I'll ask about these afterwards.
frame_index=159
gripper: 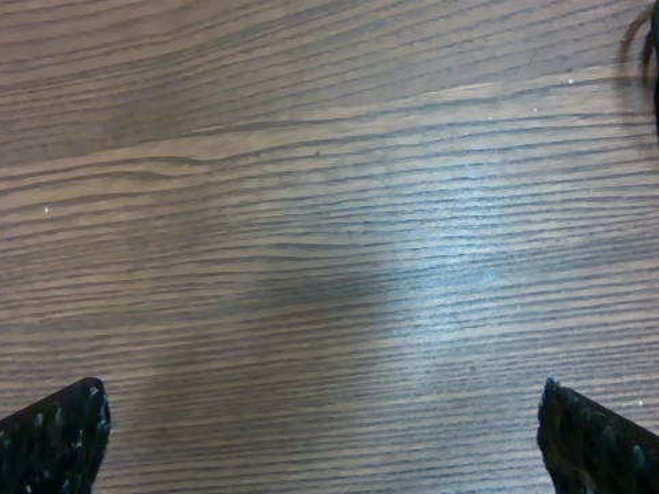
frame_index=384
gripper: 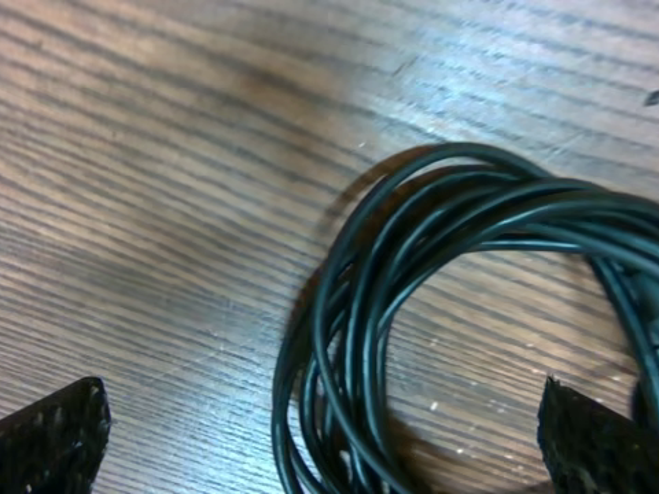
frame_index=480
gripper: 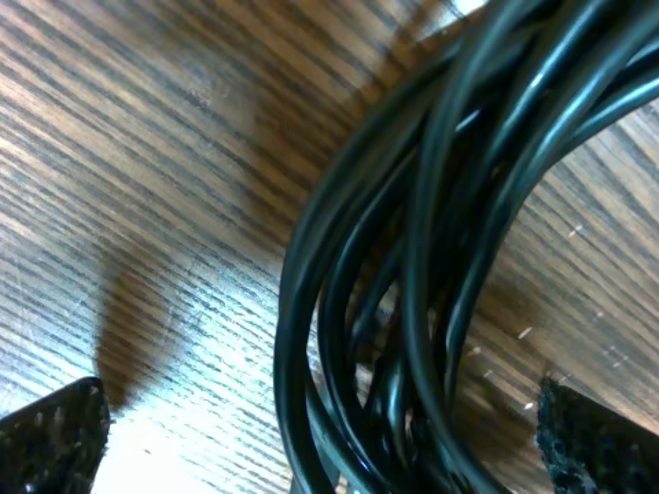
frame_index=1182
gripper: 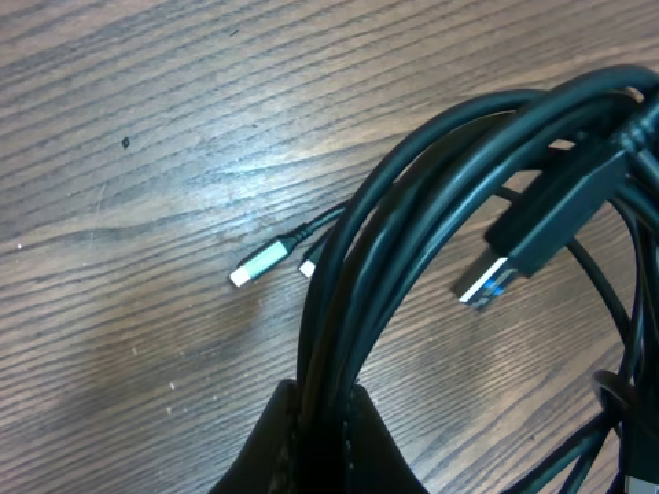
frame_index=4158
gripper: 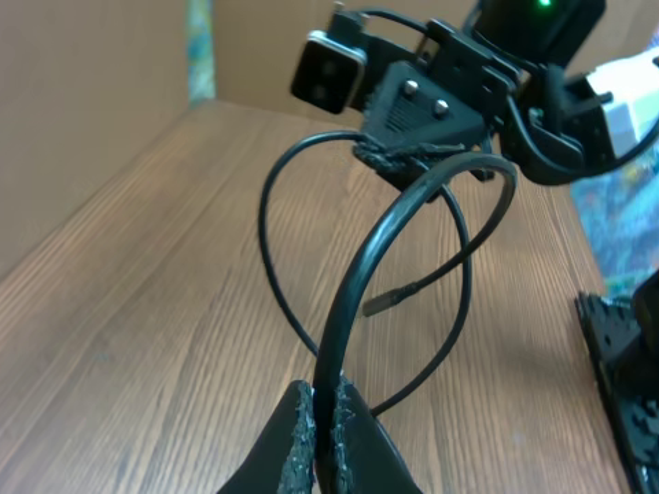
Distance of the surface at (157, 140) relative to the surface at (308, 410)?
~85.7 cm
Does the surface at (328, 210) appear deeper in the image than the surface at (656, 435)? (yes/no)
yes
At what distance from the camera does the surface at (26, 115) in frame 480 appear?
~7.4 cm
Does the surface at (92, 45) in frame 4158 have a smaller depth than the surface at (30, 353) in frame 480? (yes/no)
no
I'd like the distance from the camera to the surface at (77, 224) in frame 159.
~19.4 cm
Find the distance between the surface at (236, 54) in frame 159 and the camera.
~19.9 cm
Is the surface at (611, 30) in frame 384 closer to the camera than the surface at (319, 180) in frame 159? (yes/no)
yes
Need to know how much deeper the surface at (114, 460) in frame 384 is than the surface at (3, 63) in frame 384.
~3.0 cm
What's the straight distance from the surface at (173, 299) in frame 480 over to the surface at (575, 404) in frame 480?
~8.0 cm
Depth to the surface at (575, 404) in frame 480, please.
~8.4 cm
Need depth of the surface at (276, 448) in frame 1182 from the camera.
~6.5 cm
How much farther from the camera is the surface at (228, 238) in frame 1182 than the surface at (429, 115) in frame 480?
14.1 cm
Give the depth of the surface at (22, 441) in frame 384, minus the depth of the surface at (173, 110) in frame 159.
-12.8 cm
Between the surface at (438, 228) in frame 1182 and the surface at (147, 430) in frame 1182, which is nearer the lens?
the surface at (438, 228) in frame 1182
